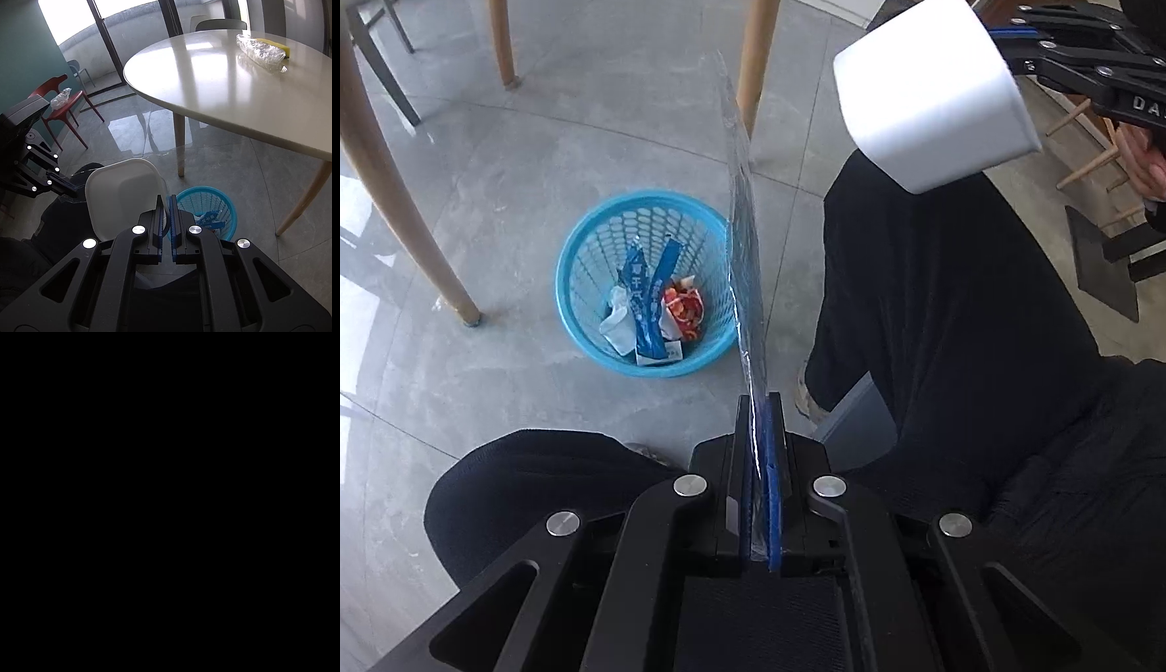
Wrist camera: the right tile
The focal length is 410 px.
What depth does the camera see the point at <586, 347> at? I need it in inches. ~19.1 inches
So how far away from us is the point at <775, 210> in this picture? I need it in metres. ~0.846 metres
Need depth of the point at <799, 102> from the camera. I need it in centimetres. ~93.1 centimetres
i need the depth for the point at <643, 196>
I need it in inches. ~20.9 inches
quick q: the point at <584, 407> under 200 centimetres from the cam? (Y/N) Y
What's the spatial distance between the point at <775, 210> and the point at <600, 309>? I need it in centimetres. ~42.1 centimetres
